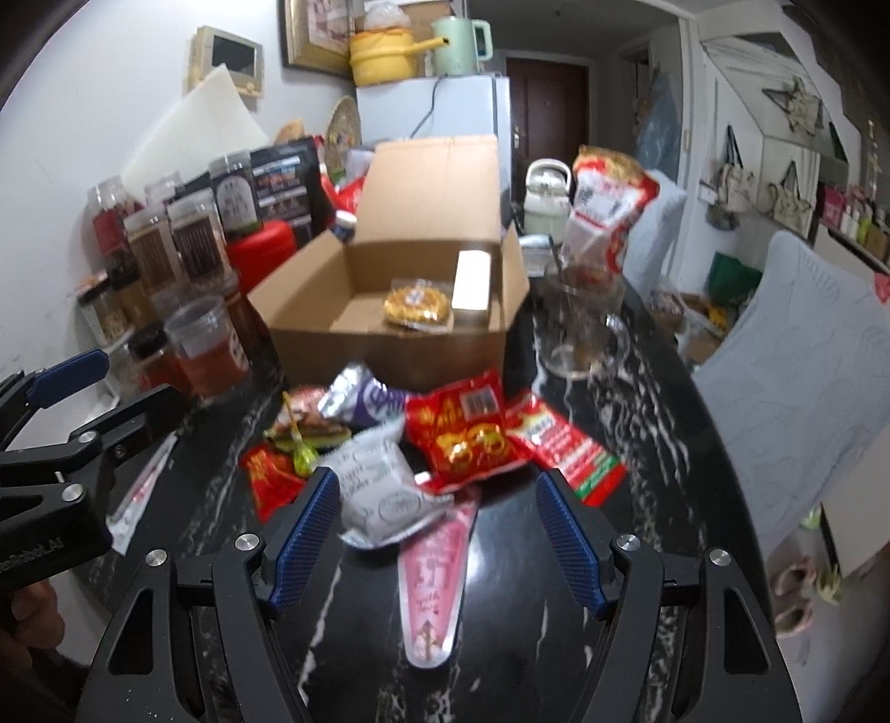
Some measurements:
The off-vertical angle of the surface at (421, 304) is 78°.
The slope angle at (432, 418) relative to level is 40°.
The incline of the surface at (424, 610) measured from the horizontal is 10°.
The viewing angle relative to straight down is 51°.
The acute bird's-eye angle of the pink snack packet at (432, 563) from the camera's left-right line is 80°.
